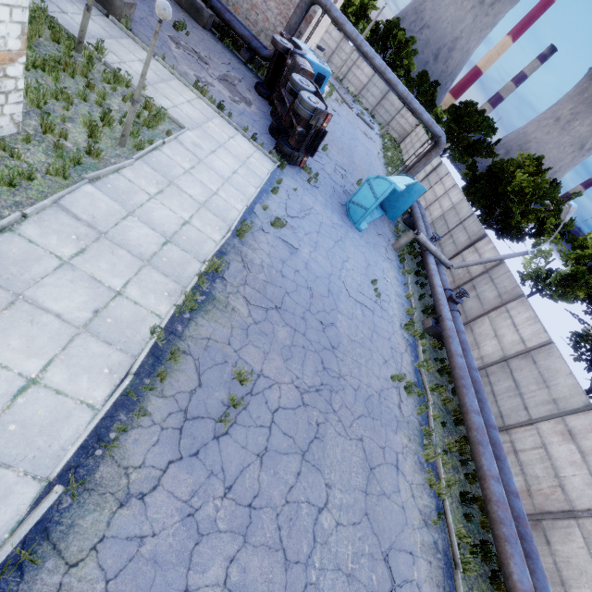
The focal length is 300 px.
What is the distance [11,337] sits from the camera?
442 centimetres

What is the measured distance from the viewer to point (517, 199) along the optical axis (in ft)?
71.4

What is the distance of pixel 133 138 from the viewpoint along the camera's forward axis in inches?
328

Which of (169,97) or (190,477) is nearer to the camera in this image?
(190,477)

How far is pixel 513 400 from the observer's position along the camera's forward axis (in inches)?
471

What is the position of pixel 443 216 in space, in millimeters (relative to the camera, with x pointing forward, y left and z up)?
(23531, -11729, 6287)

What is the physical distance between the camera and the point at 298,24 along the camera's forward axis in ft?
56.9

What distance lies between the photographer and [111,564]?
3.83 m

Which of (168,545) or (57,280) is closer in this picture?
(168,545)

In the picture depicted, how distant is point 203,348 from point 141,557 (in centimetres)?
334

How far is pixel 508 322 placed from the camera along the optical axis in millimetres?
14062

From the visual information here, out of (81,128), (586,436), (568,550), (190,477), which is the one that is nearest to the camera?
(190,477)

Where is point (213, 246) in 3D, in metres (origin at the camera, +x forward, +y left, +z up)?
(8.12, 2.27, 1.36)

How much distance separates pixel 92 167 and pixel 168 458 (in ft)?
21.8

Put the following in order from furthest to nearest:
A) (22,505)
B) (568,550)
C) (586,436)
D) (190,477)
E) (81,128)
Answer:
(586,436), (568,550), (81,128), (190,477), (22,505)

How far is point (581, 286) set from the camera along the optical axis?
18328mm

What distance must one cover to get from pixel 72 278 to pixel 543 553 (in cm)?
1450

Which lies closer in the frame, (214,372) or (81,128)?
(214,372)

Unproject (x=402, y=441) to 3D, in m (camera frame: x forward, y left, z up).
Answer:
(8.74, -3.16, -4.30)

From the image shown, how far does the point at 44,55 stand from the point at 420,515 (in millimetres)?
15710

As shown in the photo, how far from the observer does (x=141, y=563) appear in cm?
400

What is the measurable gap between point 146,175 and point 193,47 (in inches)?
447

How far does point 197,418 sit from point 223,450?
766mm
